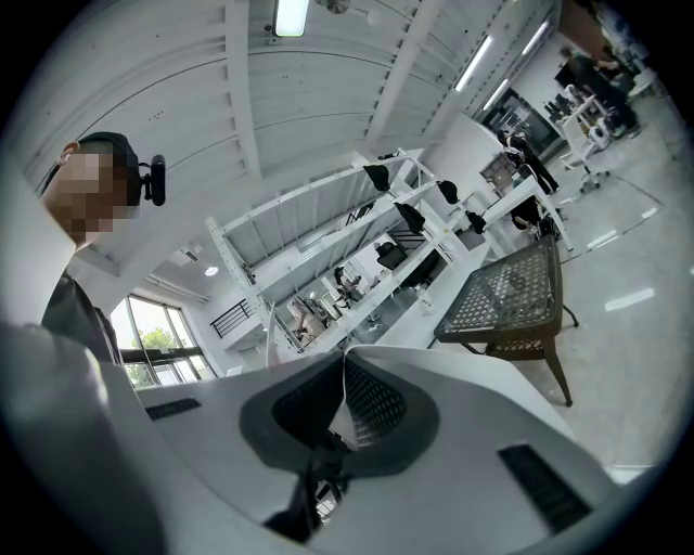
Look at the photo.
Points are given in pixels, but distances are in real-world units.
1. Pixel 482,295 and pixel 477,204: distance? Reply in plain English.
428 cm
2. Estimate the distance that separates pixel 423,155 and pixel 466,181. Reply in plain English.
Looks like 132 cm.
3. From pixel 272,164, how far is pixel 322,140? Reply in plain English.
I'd say 71 cm.
4. Which sits in front relative to the camera, pixel 466,181 or pixel 322,140? Reply in plain English.
pixel 322,140
5. checking depth order, pixel 420,154 or pixel 482,295 nearer the camera? Reply in plain English.
Should be pixel 482,295.
6. Compare the depth of pixel 272,164 and pixel 477,204; which is closer to the camera? Reply in plain English.
Pixel 272,164 sits closer.
